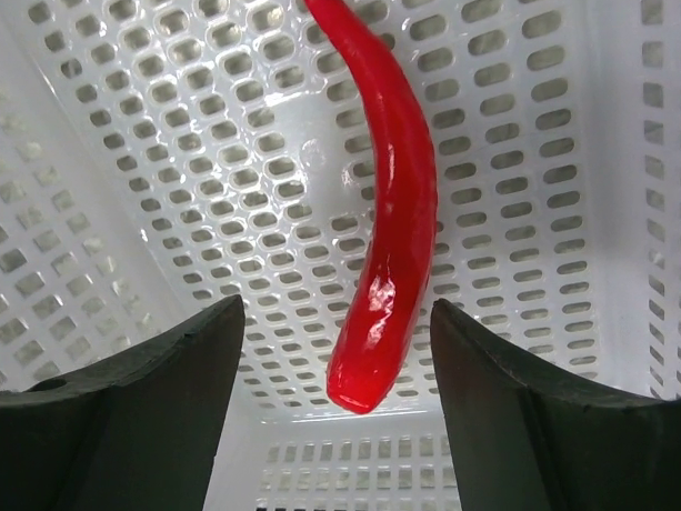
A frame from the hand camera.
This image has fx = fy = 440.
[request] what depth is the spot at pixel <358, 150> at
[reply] 0.156 m
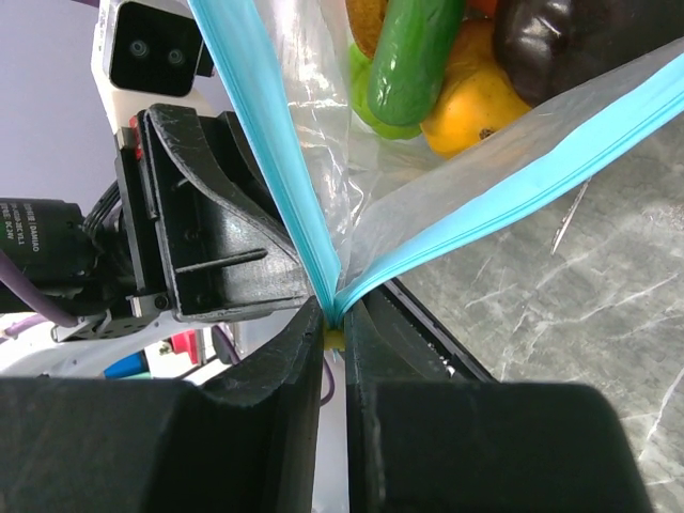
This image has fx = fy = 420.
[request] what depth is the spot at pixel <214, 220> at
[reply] 0.186 m
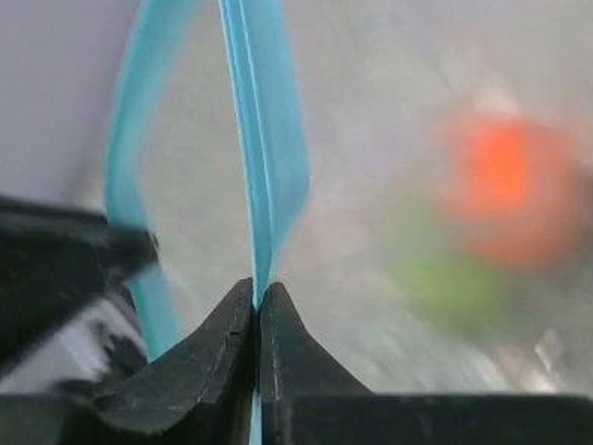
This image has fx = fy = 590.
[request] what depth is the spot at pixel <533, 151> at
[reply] 0.378 m
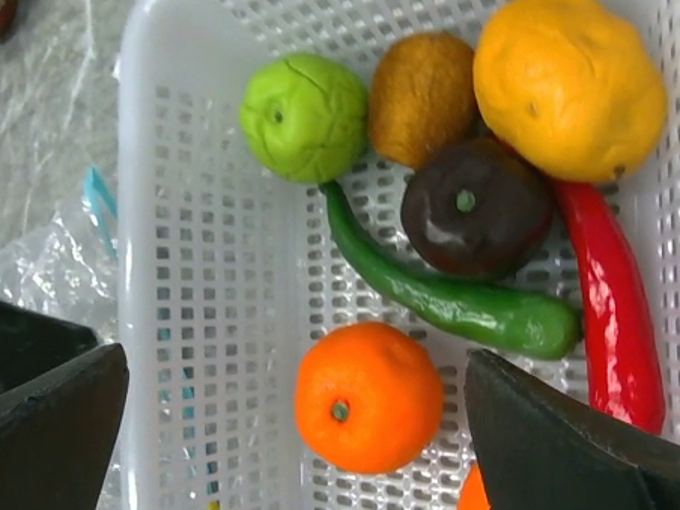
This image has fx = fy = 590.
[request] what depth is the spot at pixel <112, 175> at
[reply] 0.456 m
